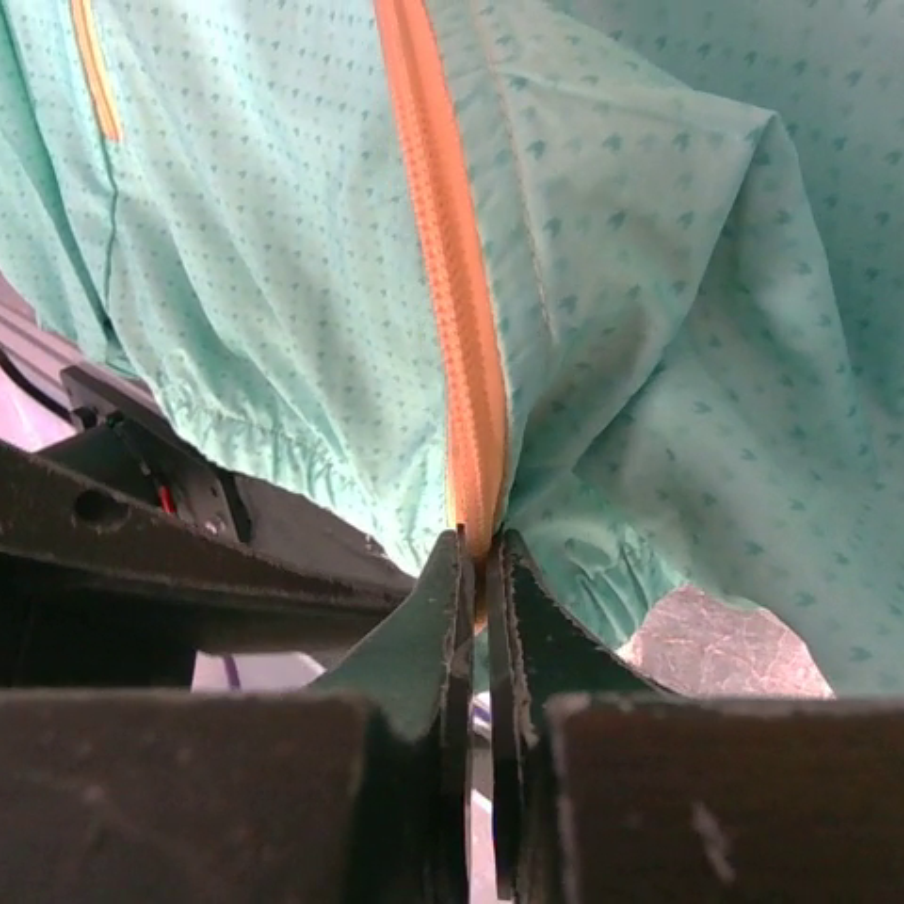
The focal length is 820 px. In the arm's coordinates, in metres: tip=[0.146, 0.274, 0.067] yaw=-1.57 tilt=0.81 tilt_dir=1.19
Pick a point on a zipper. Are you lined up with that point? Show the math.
Zipper: pixel (466, 479)
Where the gripper would land if lowered straight down: (544, 505)
Offset right in the picture: about -0.001 m
Offset up in the picture: about 0.017 m
Picture right, in the arm's axes = (cos(yaw), sin(yaw)) = (cos(-1.57), sin(-1.57)) = (0.001, -1.000)
Picture up, in the arm's axes = (-sin(yaw), cos(yaw)) = (1.000, 0.001)
Move = offset right * picture right + offset up * picture up = -0.001 * (0.001, -1.000) + 0.017 * (1.000, 0.001) = (0.017, 0.001) m
New position = tip + move = (0.146, 0.274) + (0.017, 0.001) = (0.163, 0.275) m
Distance to move = sqrt(0.017^2 + 0.001^2) = 0.017 m
Lined up (within 0.02 m)? 0.017 < 0.02, so yes
